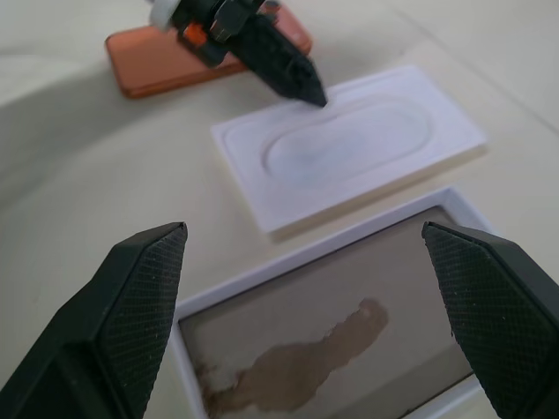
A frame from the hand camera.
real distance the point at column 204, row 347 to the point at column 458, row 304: 13.3 cm
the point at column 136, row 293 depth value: 6.7 cm
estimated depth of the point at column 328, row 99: 27.6 cm
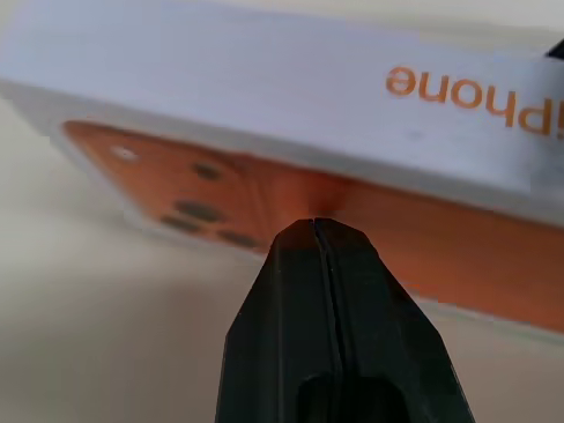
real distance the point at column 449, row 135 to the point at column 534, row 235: 2.5 cm
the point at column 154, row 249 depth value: 13.5 cm
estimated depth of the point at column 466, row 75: 8.0 cm
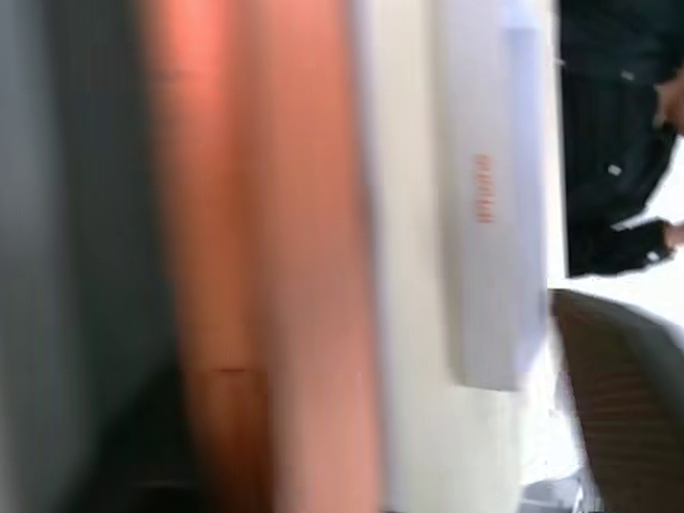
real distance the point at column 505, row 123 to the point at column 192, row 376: 20.4 cm
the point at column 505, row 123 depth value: 23.4 cm
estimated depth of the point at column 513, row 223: 23.8 cm
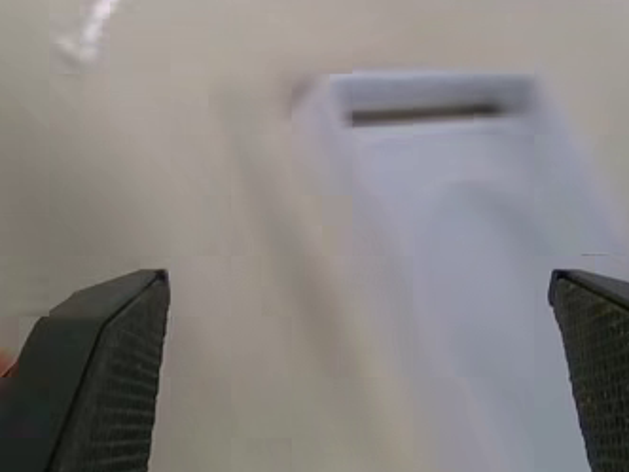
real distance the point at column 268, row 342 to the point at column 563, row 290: 8.3 cm
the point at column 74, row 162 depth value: 16.5 cm
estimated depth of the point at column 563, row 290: 10.4 cm
